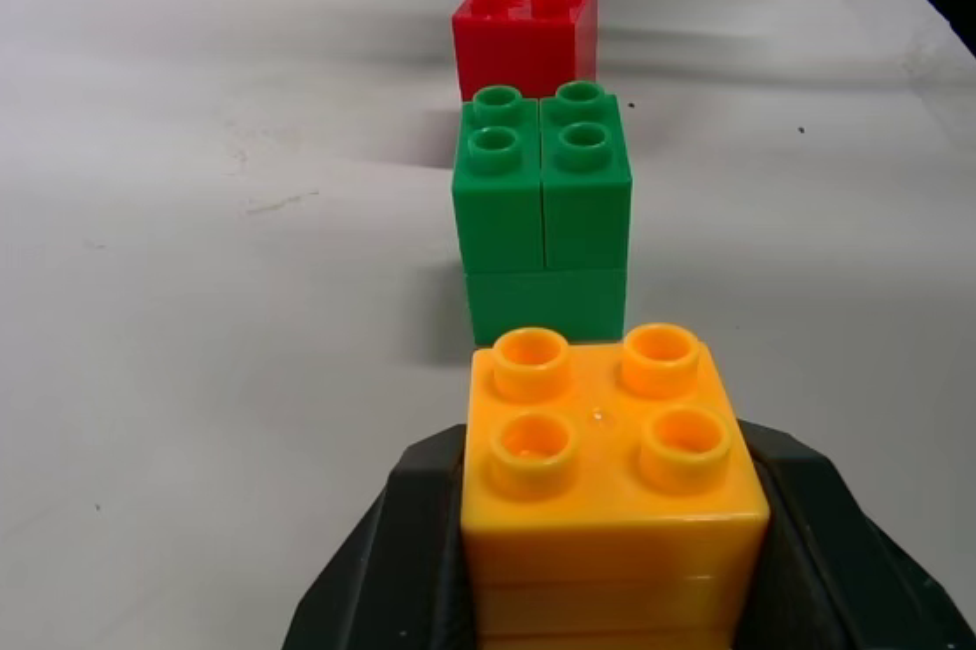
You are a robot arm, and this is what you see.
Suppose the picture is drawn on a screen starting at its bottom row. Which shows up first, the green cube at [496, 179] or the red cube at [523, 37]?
the green cube
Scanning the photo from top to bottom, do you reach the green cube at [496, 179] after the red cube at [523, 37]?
yes
